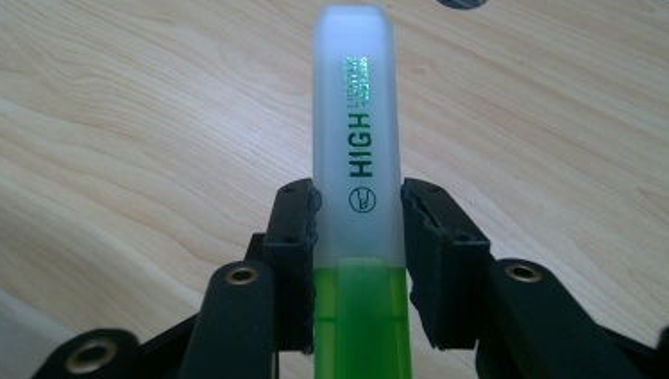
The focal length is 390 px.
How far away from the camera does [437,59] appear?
0.281m

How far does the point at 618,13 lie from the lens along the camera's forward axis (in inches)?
12.16

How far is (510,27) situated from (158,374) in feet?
1.072

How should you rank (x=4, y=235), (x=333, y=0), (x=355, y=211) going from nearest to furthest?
1. (x=355, y=211)
2. (x=4, y=235)
3. (x=333, y=0)

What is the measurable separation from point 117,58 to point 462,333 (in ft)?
0.959

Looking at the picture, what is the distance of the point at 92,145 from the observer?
0.240m

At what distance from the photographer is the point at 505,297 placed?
0.209 feet

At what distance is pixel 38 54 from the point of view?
27.1 centimetres

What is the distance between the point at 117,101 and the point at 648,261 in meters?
0.341

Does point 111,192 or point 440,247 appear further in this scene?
point 111,192

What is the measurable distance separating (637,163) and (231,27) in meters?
0.293

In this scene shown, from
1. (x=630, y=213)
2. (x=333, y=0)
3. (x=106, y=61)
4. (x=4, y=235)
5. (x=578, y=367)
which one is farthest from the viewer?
(x=333, y=0)

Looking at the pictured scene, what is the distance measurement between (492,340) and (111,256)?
0.207m

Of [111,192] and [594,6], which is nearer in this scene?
[111,192]

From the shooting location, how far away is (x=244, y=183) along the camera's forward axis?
23.4cm

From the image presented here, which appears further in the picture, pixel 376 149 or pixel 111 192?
pixel 111 192

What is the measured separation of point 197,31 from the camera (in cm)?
28.5

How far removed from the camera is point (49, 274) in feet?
0.675

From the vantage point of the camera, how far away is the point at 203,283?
207 millimetres

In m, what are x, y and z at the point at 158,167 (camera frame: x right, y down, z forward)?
(-0.108, -0.014, 0.236)

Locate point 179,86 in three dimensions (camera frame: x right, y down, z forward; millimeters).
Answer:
(-106, -71, 263)

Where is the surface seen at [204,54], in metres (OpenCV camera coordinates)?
(-0.093, -0.097, 0.275)

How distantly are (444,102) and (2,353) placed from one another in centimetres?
28.7
